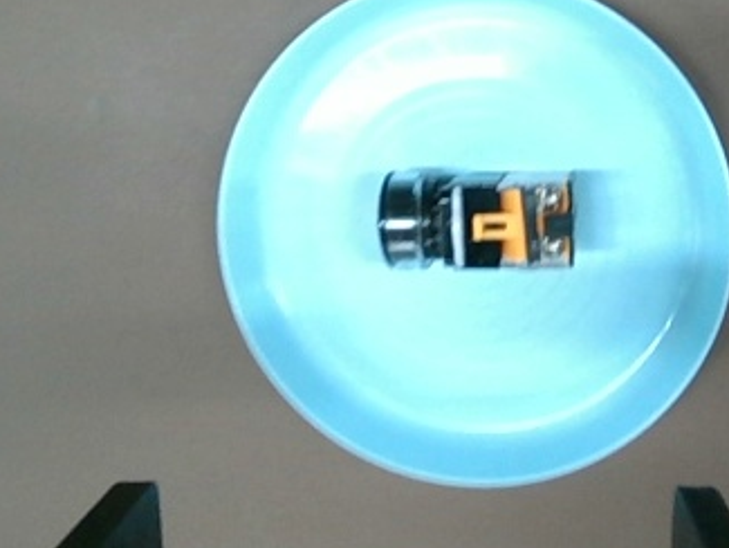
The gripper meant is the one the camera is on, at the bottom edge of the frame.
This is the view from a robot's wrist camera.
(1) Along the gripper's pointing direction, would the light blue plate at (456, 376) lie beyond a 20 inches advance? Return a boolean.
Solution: false
